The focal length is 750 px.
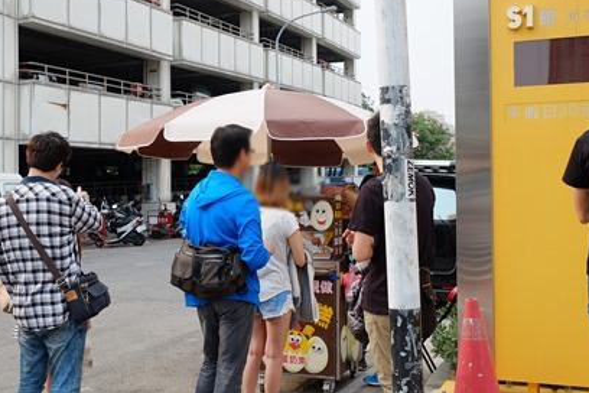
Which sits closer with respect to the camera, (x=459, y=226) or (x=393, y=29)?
(x=393, y=29)

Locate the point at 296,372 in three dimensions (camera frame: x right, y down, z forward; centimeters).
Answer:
(1, 137, 584)

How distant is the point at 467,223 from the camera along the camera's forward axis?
5026 millimetres

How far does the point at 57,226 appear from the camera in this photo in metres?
3.80

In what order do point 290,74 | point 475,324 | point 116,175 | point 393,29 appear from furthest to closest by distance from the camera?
point 290,74 > point 116,175 > point 475,324 > point 393,29

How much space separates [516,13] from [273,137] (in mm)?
1797

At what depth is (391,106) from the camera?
3.29 meters

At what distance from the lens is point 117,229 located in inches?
810

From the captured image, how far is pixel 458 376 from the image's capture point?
4.51 m

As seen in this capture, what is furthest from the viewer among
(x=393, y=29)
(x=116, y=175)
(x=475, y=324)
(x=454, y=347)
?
(x=116, y=175)

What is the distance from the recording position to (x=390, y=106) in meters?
3.29

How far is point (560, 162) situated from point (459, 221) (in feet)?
2.41

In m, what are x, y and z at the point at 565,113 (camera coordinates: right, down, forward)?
(1.72, -0.53, 4.85)

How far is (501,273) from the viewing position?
16.4ft

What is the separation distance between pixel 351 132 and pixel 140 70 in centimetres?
2208

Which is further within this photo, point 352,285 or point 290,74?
point 290,74

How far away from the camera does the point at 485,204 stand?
4992 millimetres

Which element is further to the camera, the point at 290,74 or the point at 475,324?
the point at 290,74

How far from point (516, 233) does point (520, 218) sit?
0.10 meters

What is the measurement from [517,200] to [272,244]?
163 cm

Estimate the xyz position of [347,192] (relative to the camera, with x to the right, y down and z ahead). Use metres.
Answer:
(0.39, -0.03, 5.55)

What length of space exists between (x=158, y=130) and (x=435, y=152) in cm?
7164

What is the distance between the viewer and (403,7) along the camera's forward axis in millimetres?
3282
